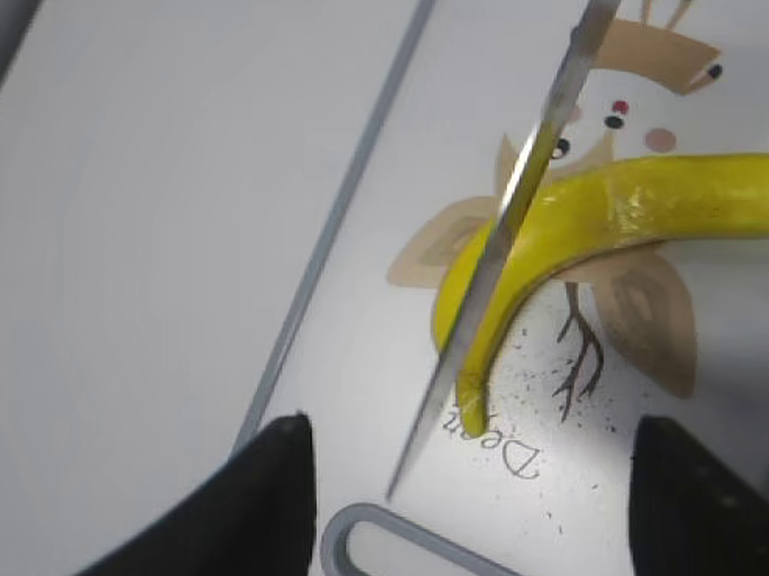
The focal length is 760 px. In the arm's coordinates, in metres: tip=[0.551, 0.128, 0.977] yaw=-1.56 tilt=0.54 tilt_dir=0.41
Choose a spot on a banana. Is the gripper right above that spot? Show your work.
Banana: pixel (627, 202)
Going straight down, the gripper lands at: (574, 417)
Offset right in the image ≈ 0.024 m
Offset up in the image ≈ 0.084 m
Image right, in the arm's axes = (cos(yaw), sin(yaw)) = (cos(-1.56), sin(-1.56)) = (0.011, -1.000)
Image up, in the arm's axes = (-sin(yaw), cos(yaw)) = (1.000, 0.011)
Move = offset right * image right + offset up * image up = 0.024 * (0.011, -1.000) + 0.084 * (1.000, 0.011) = (0.084, -0.023) m
New position = tip + move = (0.551, 0.128) + (0.084, -0.023) = (0.635, 0.105) m
Distance to move = sqrt(0.084^2 + (-0.023)^2) = 0.087 m
Lined up (within 0.02 m)? 0.087 >= 0.02, so no
